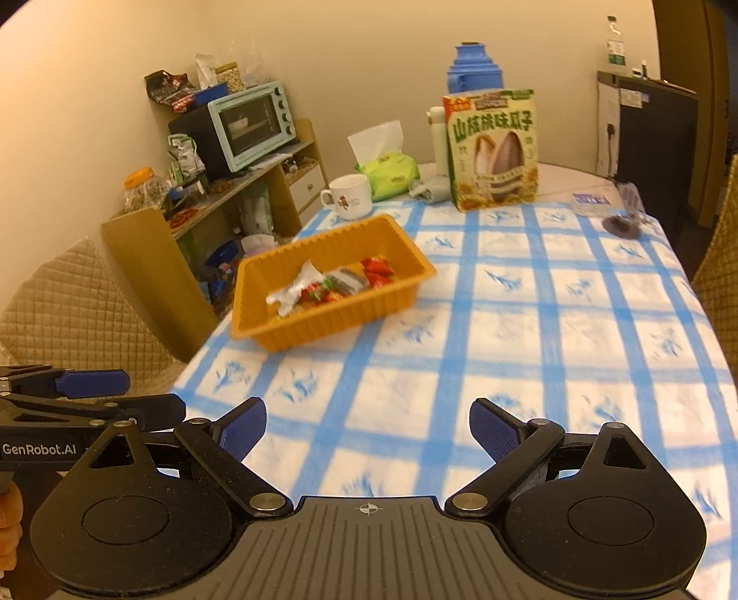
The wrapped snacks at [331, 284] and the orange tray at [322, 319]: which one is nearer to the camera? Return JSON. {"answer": "orange tray"}
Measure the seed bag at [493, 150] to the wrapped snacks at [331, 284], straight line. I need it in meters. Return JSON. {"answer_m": 0.409}
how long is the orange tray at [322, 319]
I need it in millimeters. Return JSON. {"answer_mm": 277}
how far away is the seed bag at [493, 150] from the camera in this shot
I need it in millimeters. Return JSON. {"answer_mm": 582}
